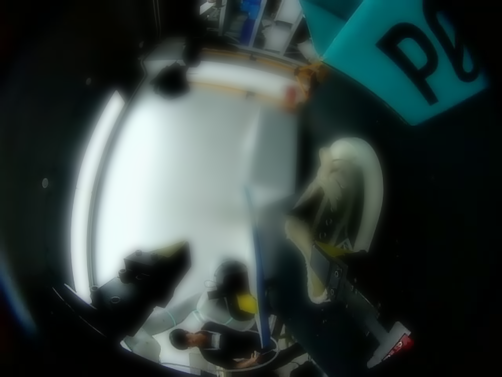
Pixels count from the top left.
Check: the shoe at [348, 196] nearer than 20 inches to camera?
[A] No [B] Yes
B
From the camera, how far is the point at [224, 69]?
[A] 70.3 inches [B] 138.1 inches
A
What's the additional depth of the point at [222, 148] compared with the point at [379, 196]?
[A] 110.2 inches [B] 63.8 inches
B
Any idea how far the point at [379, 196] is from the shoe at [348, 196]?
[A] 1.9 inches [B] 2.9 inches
A
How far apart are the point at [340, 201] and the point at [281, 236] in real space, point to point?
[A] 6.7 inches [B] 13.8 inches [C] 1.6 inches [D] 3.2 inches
B
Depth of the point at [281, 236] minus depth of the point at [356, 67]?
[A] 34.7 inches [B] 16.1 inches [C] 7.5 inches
B
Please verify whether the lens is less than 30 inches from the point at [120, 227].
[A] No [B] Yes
A
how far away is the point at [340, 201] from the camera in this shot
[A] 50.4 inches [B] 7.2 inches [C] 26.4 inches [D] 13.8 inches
B
